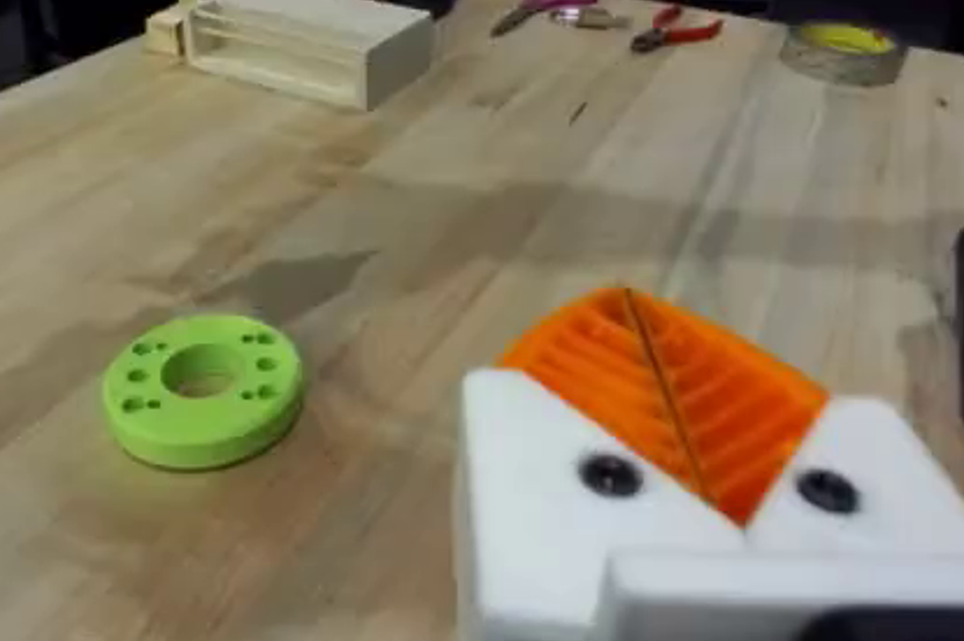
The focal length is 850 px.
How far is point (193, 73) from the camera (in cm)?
73.6
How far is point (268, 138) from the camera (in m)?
0.633
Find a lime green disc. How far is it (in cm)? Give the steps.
Pixel: (205, 384)
Endpoints: (103, 392), (303, 392)
Apparent span = 303 - 103 = 200 px
Physical span ≈ 8.7 cm
Depth = focal length · physical span / apparent span = 850 · 8.7 / 200 = 37.0 cm
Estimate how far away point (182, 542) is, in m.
0.333
